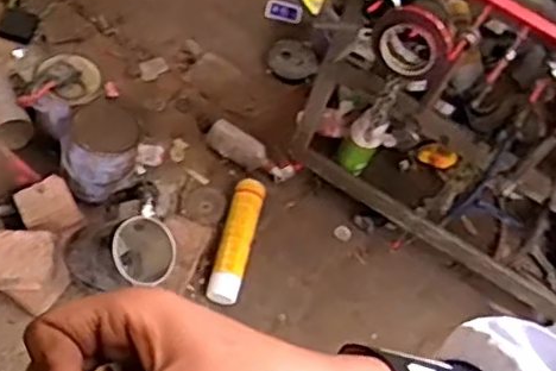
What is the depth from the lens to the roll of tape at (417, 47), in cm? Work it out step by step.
Opposite edges: (373, 42), (453, 42)
Real size across the line of sight ≈ 11.4 cm
Apparent size = 453 − 373 = 80 px
Focal length ≈ 740 px
Depth = focal length × real size ÷ apparent size = 740 × 11.4 ÷ 80 = 105.5 cm
